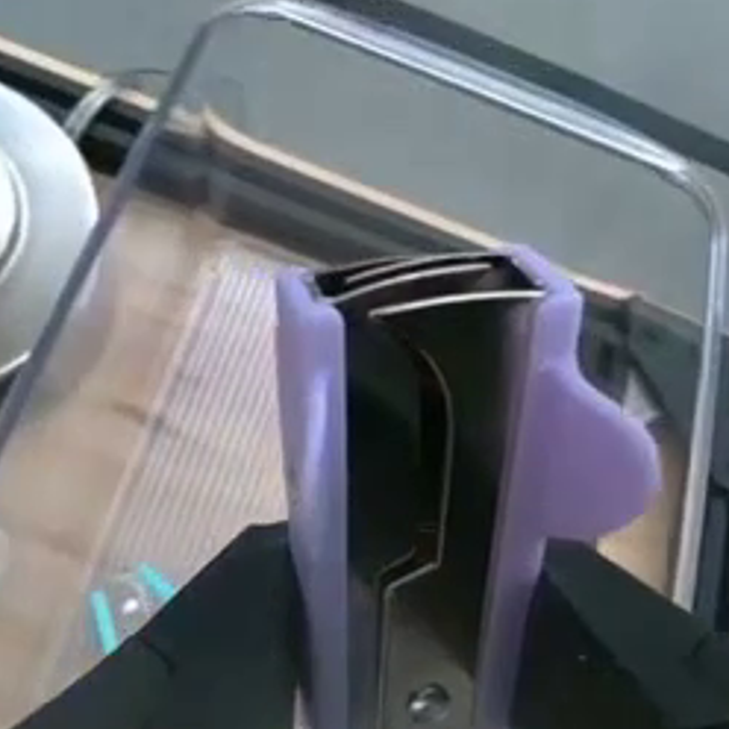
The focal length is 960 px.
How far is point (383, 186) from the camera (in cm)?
33.4
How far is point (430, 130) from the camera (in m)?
0.293
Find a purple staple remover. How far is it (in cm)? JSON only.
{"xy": [462, 454], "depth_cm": 8.0}
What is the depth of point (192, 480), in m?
0.310
